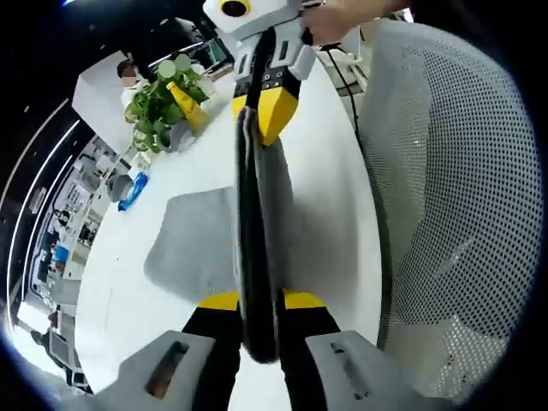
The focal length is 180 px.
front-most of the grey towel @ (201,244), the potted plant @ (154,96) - the grey towel
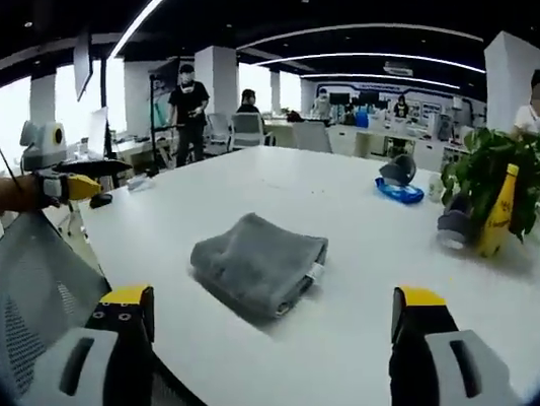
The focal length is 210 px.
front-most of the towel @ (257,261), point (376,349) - point (376,349)
